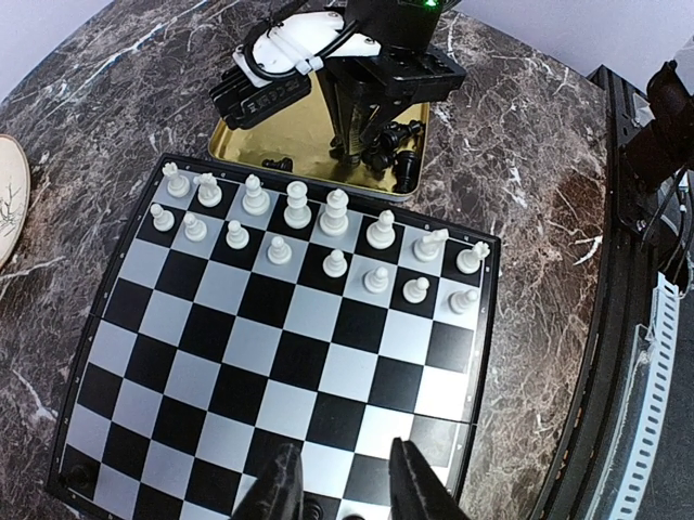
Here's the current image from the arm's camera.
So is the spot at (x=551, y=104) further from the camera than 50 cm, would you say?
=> nope
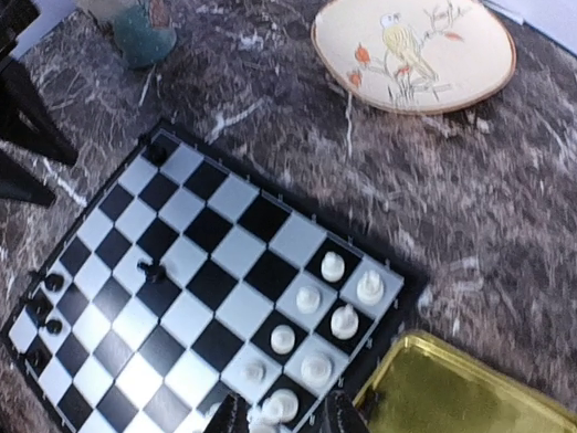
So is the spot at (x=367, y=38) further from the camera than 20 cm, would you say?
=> yep
